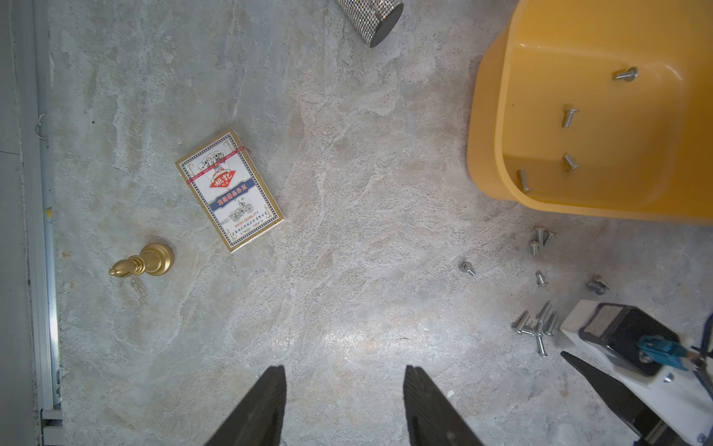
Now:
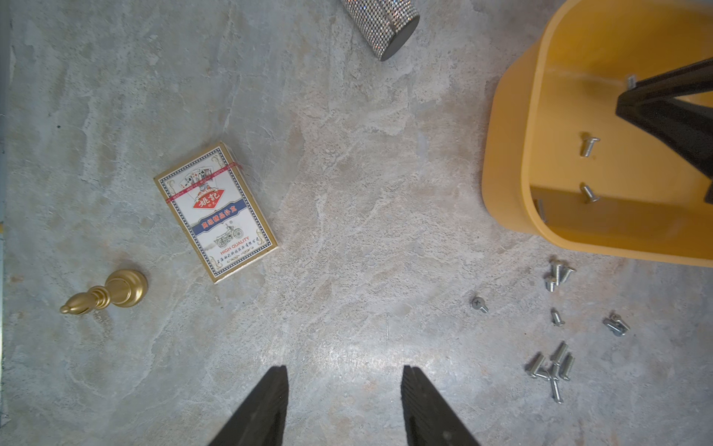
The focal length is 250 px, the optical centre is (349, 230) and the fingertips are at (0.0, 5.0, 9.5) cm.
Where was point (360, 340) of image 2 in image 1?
[360, 302]
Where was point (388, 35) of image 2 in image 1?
[374, 23]
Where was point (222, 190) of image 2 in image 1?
[234, 171]
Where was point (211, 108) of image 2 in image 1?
[221, 99]
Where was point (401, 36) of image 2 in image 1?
[386, 24]
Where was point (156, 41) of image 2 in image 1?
[170, 42]
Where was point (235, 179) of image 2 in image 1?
[245, 161]
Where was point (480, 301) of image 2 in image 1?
[468, 265]
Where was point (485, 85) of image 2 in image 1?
[469, 64]
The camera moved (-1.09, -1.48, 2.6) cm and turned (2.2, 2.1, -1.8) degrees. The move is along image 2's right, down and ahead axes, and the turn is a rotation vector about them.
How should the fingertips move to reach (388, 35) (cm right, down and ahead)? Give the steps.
Match in image 1: (374, 23)
Lens distortion: small
Corrected for the turn = (374, 23) rotated by (-2.2, -2.1, 1.8) degrees = (370, 40)
Parallax in x = 370 - 388 = -18 px
Pixels from centre = 370 - 349 = 21 px
Depth = (focal length · move right - pixels from centre · move ahead) / parallax = (250 · (-1.09) - 21 · 2.6) / (-18) = (-272.5 - 54.6) / (-18) = -327.1 / (-18) = 18.2 cm
Right of the camera ≈ 2.9 cm
Down from the camera ≈ -13.4 cm
Offset = (right, down, depth) - fingertips = (2.9, -13.4, 18.2) - (0.0, 5.0, 9.5) = (2.9, -18.4, 8.7) cm
Between the fingers? no
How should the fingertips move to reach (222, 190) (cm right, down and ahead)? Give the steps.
Match in image 1: (234, 171)
Lens distortion: small, but non-square pixels can throw off triangulation
Depth by eye ≈ 19.0 cm
Right of the camera = (x - centre x) · depth / focal length = (222 - 349) · 19.0 / 250 = -9.7 cm
Down from the camera = (y - centre y) · depth / focal length = (190 - 230) · 19.0 / 250 = -3.0 cm
Offset = (right, down, depth) - fingertips = (-9.7, -3.0, 19.0) - (0.0, 5.0, 9.5) = (-9.7, -8.0, 9.5) cm
Between the fingers? no
